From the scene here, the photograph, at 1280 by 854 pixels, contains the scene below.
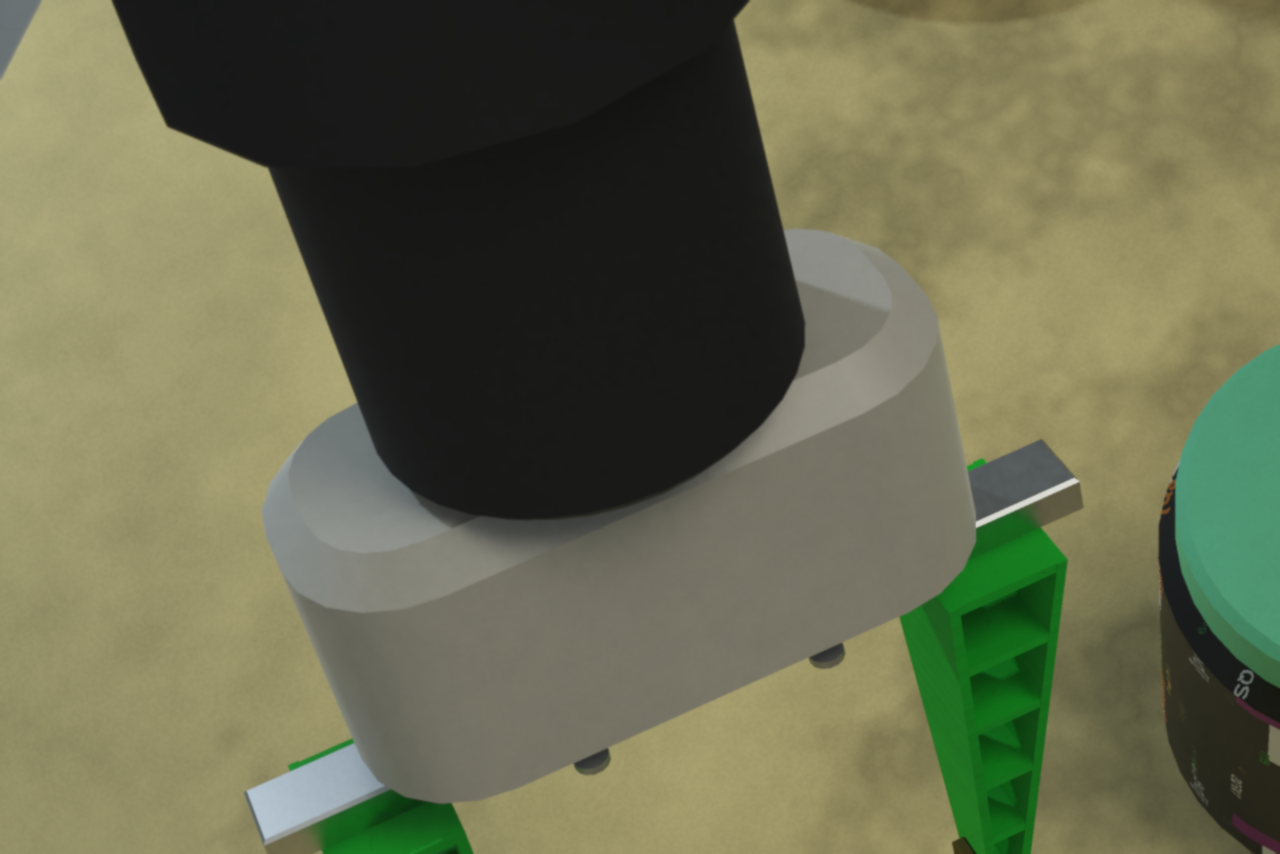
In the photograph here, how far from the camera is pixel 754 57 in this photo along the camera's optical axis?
2.205 ft

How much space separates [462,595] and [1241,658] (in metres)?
0.209

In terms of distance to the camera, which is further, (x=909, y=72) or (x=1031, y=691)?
(x=909, y=72)

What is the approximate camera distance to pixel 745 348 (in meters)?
0.304

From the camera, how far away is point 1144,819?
0.555 m

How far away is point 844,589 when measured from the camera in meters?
0.336

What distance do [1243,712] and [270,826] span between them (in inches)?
8.33

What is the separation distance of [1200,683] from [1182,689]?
1.7 cm

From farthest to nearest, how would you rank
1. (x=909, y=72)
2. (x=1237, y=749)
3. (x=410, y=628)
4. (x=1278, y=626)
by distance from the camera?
(x=909, y=72) → (x=1237, y=749) → (x=1278, y=626) → (x=410, y=628)

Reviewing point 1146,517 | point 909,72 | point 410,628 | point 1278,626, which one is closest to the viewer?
point 410,628

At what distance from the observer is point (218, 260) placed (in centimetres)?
67.2

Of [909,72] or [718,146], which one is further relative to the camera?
[909,72]

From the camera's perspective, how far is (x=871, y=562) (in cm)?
33.5

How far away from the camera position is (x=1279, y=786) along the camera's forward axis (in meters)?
0.503

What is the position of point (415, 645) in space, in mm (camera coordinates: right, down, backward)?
(-27, 26, -316)

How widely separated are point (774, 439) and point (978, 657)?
65 mm

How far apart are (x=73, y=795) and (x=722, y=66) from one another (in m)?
0.366

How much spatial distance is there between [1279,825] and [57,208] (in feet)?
1.159

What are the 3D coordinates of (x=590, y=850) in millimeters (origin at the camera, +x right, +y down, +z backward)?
(-11, 92, -574)

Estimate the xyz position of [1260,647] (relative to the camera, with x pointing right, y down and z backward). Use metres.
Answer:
(0.110, 0.039, -0.466)

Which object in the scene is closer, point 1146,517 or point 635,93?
point 635,93

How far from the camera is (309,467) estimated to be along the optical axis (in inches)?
12.95

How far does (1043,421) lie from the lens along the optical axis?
60.6 cm
